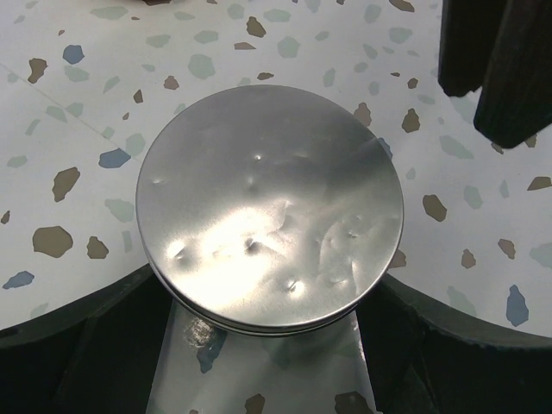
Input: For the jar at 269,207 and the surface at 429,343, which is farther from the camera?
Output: The jar at 269,207
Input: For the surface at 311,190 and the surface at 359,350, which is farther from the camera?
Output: The surface at 359,350
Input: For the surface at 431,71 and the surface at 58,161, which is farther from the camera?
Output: The surface at 431,71
